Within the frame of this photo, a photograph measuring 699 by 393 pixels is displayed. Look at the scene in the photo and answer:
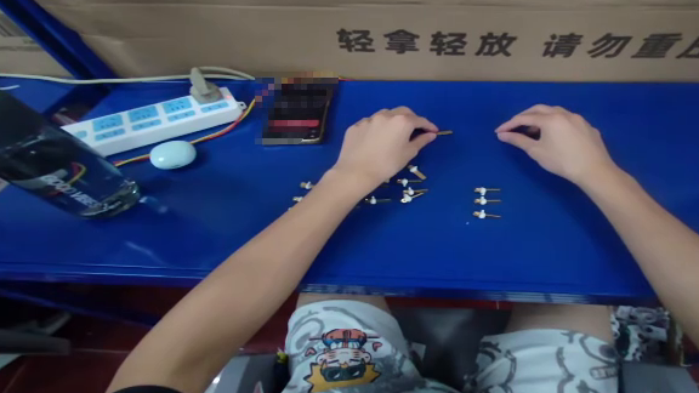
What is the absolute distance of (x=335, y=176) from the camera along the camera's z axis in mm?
374

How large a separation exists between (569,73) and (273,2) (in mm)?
404

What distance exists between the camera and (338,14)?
449 mm

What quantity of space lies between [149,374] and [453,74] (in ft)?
1.737

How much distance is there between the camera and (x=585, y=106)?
0.538m

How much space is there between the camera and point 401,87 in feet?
1.795

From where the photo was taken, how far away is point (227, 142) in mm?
510

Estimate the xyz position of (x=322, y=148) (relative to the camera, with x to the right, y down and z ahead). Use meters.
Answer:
(-0.031, -0.079, 0.485)

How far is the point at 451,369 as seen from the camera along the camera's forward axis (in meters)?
0.593

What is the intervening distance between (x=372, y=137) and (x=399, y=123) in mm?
35

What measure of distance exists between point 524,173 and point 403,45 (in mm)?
273

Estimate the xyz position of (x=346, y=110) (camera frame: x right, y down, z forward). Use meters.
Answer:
(-0.002, -0.158, 0.526)

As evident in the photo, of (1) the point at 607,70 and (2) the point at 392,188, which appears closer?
(2) the point at 392,188

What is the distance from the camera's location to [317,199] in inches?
14.19

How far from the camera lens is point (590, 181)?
33.1 centimetres

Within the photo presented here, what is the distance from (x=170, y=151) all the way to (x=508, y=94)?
0.456m

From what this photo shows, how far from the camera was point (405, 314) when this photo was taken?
0.663 meters

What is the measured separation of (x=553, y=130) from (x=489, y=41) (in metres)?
0.195

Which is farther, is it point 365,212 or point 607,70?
point 607,70

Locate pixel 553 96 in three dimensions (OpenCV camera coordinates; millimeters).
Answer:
(302, -196, 520)
